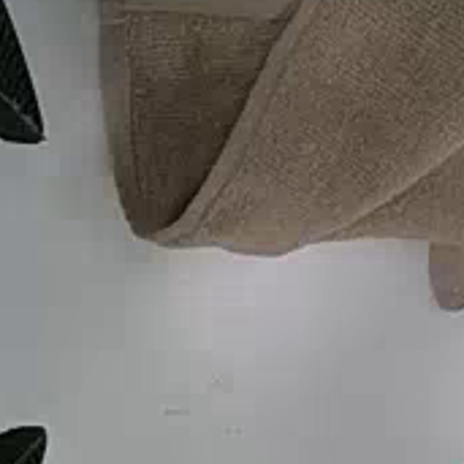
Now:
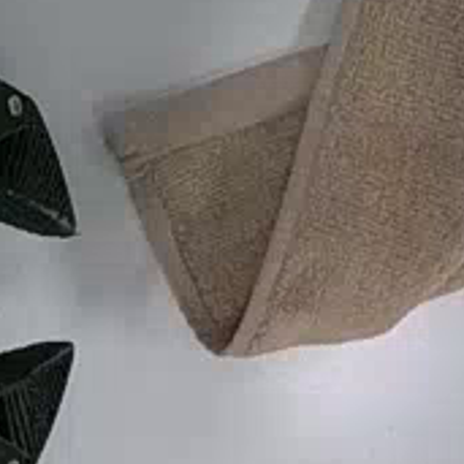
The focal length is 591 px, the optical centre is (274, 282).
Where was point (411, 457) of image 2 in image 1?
[293, 378]
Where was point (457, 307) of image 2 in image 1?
[358, 257]
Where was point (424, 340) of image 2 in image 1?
[325, 280]
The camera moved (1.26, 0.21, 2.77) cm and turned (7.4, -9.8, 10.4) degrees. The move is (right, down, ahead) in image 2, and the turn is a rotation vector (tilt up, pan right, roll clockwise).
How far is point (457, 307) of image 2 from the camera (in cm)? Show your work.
Match in image 1: (358, 257)
Lens distortion: small
With the camera's turn undone = (358, 257) rotated by (-7.4, 9.8, -10.4) degrees = (465, 309)
Parallax in x = 465 - 457 = 8 px, too small to triangulate
Estimated depth ~ 26.8 cm
